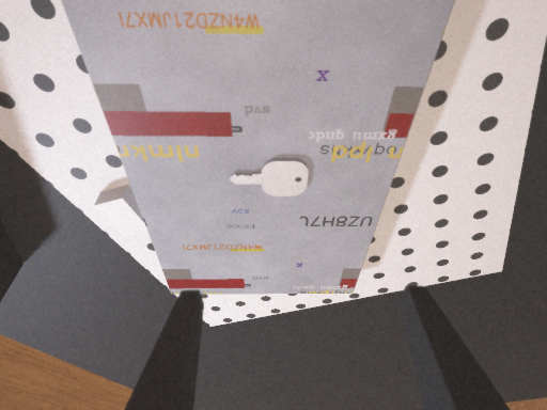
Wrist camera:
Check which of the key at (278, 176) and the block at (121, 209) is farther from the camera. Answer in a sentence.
That's the block.
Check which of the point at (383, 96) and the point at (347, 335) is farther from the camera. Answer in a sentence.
That's the point at (347, 335).
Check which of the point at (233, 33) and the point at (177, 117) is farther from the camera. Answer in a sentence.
That's the point at (177, 117).
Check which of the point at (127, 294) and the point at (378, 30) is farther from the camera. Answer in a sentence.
That's the point at (127, 294).
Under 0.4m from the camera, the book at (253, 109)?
Yes.
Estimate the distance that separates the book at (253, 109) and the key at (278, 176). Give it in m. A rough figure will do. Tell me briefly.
Best guess: 0.04m.
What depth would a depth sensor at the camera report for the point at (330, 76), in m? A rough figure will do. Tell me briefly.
Approximately 0.16m.
